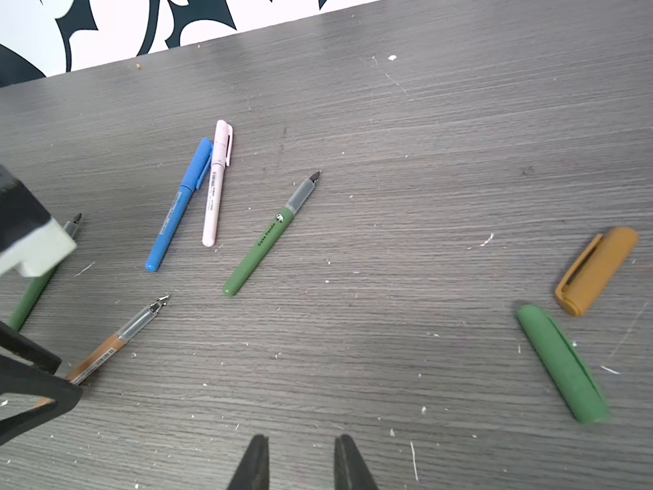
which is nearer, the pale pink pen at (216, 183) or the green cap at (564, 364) green cap
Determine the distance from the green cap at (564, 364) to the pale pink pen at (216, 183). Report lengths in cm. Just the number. 28.0
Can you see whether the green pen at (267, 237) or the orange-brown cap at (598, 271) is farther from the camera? green pen
